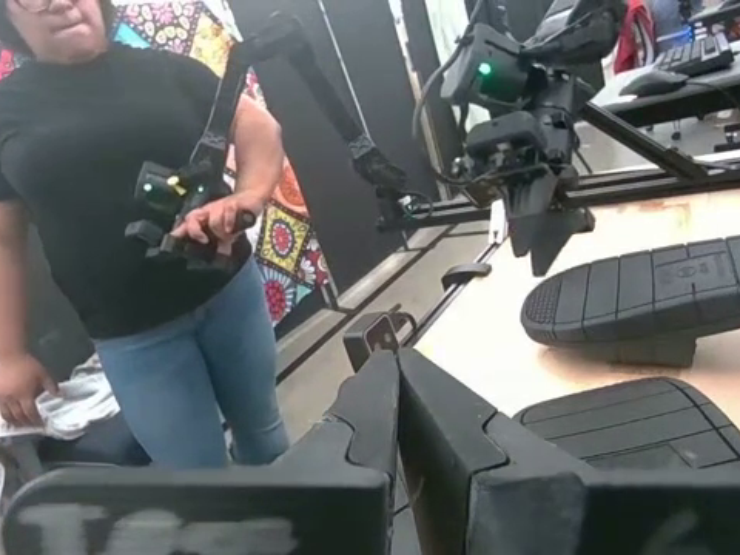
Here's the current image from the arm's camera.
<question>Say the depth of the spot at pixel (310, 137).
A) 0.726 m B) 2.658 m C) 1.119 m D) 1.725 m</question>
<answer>B</answer>
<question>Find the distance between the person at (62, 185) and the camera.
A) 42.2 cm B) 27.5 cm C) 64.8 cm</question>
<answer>C</answer>
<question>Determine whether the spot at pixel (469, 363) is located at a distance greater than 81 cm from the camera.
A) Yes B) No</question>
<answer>B</answer>
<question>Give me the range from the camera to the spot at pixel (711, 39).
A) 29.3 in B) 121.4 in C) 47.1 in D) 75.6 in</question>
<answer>C</answer>
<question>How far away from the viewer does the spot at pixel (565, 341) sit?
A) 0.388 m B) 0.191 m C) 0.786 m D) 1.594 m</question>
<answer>A</answer>
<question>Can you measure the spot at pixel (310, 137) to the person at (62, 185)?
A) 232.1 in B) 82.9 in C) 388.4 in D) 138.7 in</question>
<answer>B</answer>
